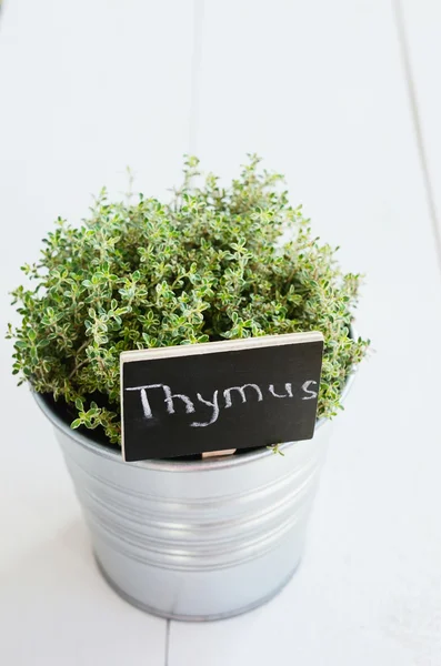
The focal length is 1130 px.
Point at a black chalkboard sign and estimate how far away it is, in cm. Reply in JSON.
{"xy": [219, 394], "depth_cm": 44.7}
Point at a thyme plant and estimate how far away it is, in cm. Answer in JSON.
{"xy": [178, 289], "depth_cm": 50.1}
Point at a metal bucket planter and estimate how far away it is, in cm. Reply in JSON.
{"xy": [196, 523], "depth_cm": 49.7}
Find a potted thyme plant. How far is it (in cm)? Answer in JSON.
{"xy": [184, 303], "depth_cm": 47.4}
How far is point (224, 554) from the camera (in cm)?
52.1
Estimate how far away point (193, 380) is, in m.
0.44
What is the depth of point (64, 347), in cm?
48.6
